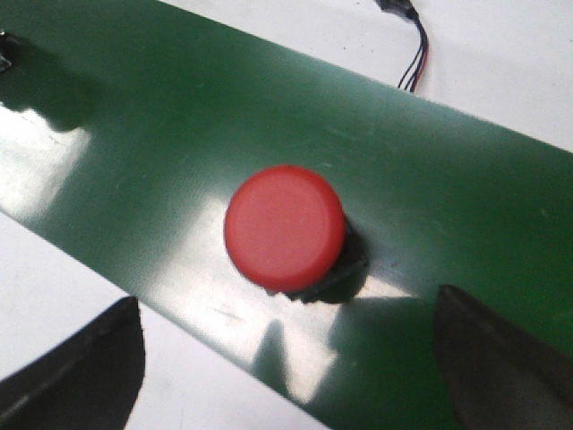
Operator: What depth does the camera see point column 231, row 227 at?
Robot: The depth is 128 millimeters.
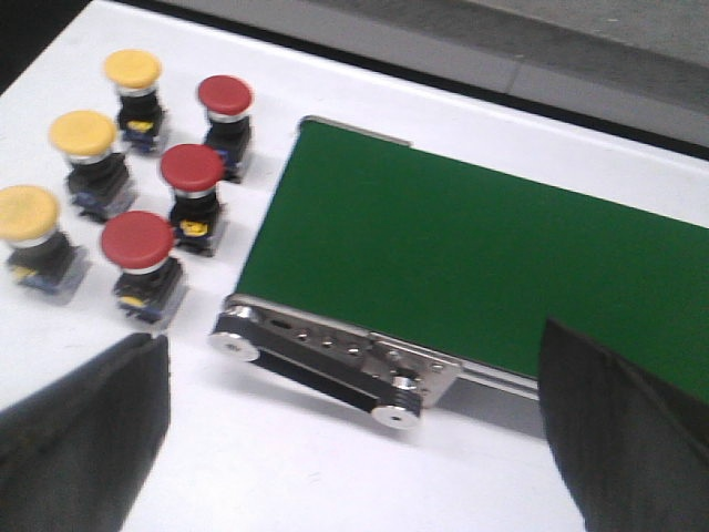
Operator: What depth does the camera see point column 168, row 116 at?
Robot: The depth is 428 millimeters.
